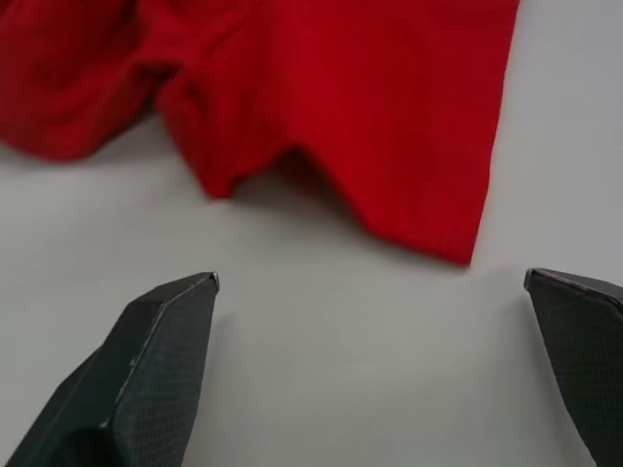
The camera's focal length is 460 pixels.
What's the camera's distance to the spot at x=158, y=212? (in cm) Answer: That's 13.1 centimetres.
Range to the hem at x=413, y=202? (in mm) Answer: 112 millimetres, roughly.
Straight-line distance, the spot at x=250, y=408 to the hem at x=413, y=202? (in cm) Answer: Around 6.1 centimetres, point to point.
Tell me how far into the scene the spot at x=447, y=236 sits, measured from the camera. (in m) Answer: Roughly 0.107 metres.
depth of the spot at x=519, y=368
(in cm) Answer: Close to 9.2 centimetres.
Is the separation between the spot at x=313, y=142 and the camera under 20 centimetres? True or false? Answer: True.
